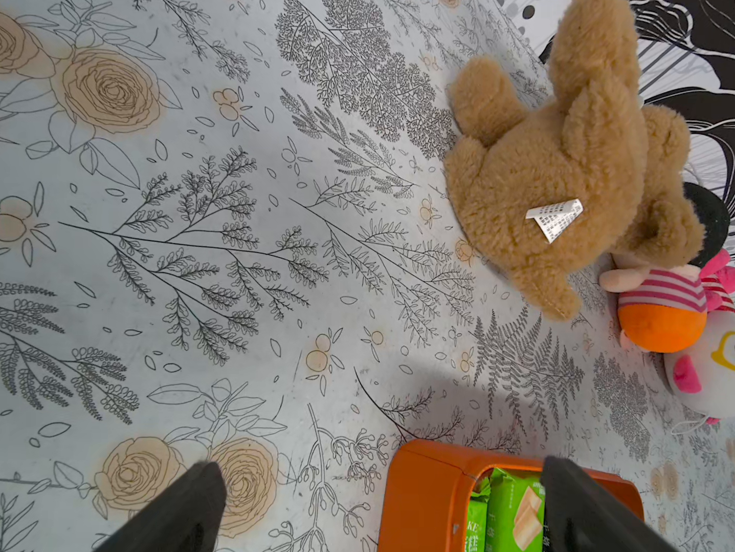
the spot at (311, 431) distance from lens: 186 millimetres
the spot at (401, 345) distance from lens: 227 millimetres
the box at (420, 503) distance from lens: 180 millimetres
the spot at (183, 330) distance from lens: 163 millimetres
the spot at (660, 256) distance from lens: 277 millimetres
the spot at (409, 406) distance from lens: 222 millimetres
